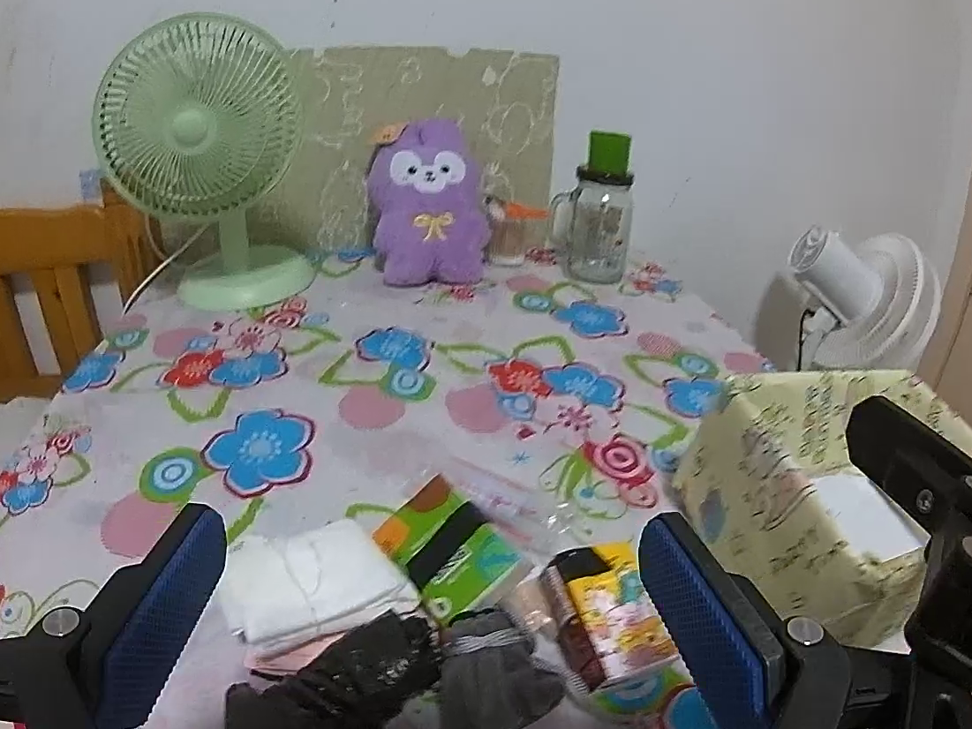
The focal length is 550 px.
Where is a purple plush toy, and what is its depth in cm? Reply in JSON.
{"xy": [431, 234], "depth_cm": 61.1}
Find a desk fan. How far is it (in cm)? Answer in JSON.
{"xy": [195, 126], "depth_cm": 43.3}
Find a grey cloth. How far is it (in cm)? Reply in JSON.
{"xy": [494, 688], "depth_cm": 19.5}
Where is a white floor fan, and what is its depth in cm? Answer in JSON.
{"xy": [877, 294], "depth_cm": 63.6}
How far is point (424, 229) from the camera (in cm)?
61.0
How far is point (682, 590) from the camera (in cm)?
8.5
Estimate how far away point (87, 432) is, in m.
0.377
